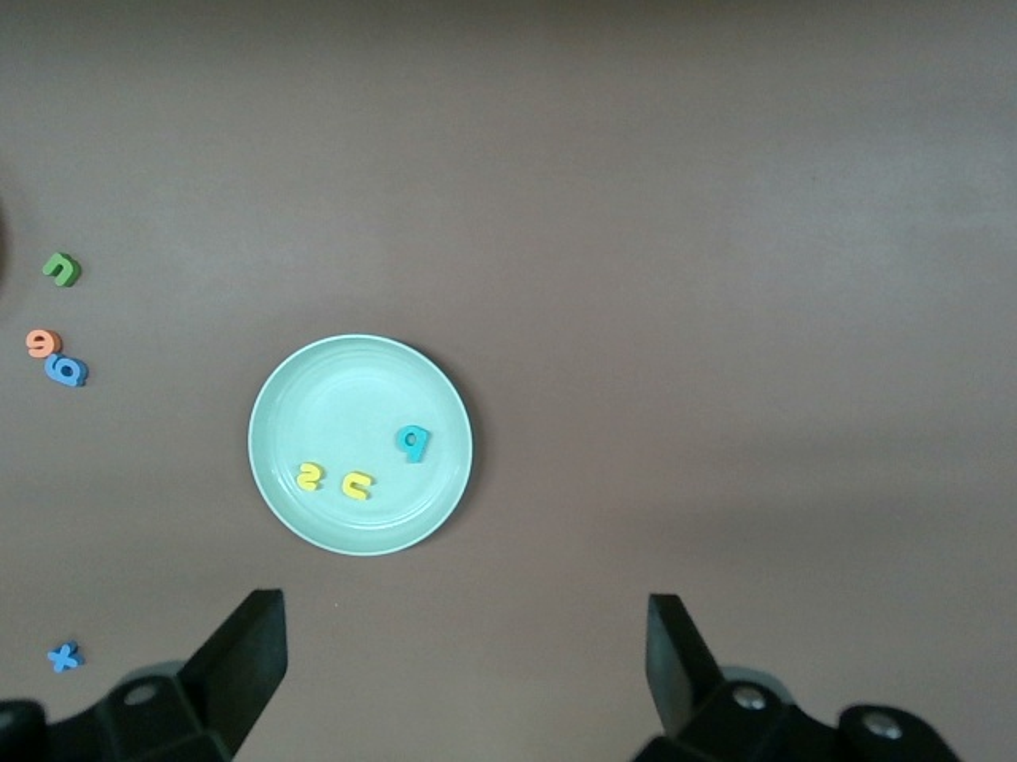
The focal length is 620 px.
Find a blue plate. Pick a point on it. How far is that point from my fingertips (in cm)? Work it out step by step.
Where the fingertips would meet: at (472, 607), depth ≈ 16.4 cm
Blue plate: at (358, 435), depth ≈ 55.8 cm
Ahead = object depth − fingertip depth = 55.8 − 16.4 = 39.4 cm
Right of the fingertips ≈ -12.9 cm
Down from the fingertips ≈ -1.2 cm
Straight-line distance = √(ahead² + right² + down²) = √(39.4² + (-12.9)² + (-1.2)²) = 41.5 cm
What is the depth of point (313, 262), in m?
0.549
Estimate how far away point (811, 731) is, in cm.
10.3
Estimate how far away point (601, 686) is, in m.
0.581
